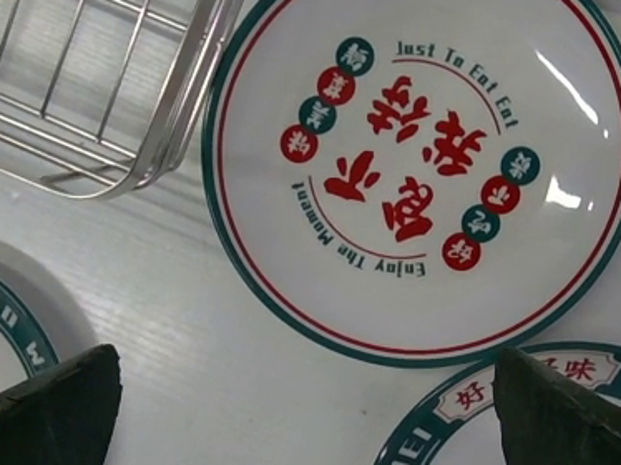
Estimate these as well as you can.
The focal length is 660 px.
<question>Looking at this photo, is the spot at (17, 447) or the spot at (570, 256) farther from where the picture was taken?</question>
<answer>spot at (570, 256)</answer>
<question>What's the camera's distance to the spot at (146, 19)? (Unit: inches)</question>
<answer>13.2</answer>
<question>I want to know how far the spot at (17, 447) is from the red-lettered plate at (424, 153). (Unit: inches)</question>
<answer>9.9</answer>
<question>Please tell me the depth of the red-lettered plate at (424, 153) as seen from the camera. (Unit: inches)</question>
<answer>12.5</answer>
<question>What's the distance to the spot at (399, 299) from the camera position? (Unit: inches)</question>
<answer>12.6</answer>
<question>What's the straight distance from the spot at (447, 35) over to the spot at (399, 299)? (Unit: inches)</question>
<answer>5.0</answer>
